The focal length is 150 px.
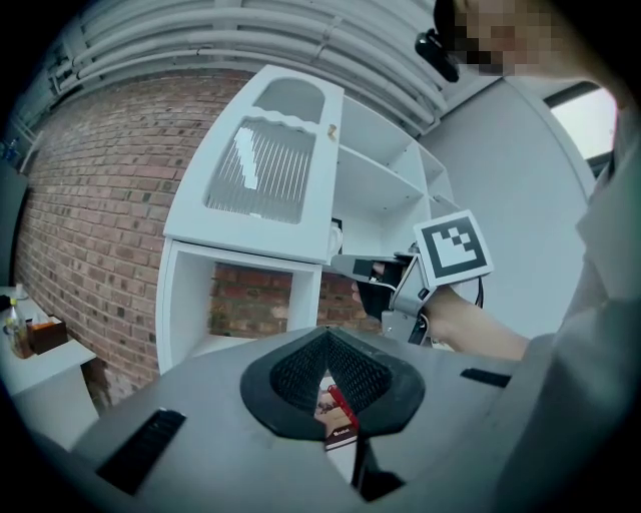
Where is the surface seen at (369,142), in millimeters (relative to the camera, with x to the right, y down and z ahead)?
(221, -535, 614)

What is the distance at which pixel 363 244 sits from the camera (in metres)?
0.631

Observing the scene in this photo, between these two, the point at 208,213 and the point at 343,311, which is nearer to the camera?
the point at 208,213

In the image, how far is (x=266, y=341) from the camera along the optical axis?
0.273 feet

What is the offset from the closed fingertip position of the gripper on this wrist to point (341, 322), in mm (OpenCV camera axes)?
(71, 245, 516)

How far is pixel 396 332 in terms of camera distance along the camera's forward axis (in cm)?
14.9

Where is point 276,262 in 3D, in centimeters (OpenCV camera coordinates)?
(-8.3, 1.4, 26.5)

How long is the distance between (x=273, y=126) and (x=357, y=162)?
250mm

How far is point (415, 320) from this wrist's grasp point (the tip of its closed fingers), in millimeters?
94

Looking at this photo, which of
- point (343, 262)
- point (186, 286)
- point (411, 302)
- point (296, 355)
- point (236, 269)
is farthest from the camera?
point (236, 269)

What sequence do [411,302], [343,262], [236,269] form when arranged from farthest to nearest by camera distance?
1. [236,269]
2. [343,262]
3. [411,302]

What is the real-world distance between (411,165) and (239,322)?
3.092ft

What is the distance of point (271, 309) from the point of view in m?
0.519

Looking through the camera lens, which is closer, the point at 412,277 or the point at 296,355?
the point at 296,355

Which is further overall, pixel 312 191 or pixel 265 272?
pixel 265 272

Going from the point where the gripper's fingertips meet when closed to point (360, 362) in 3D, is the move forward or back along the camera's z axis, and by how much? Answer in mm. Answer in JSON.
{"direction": "back", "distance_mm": 38}

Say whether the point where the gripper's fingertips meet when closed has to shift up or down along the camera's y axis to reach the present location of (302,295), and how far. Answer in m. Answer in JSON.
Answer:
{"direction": "down", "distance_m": 0.043}

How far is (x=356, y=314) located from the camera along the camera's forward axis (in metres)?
0.659

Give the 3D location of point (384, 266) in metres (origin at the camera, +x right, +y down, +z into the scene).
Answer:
(0.070, 0.014, 0.167)

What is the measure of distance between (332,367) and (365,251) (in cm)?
57.1

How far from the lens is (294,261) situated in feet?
0.907

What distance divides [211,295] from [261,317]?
194 mm

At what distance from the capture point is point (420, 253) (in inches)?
5.22

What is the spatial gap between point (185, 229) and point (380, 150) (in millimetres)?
835

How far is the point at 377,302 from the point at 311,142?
362 mm

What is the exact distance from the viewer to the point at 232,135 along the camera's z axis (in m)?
0.239

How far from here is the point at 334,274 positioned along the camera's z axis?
63.9 cm
